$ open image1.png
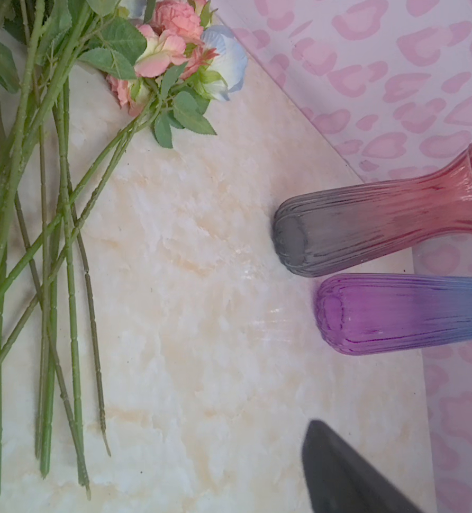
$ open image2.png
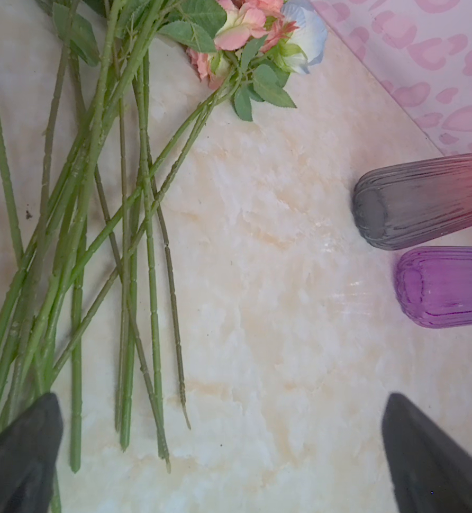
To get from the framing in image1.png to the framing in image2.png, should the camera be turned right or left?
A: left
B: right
A: left
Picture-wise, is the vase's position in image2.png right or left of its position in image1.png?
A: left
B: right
B: right
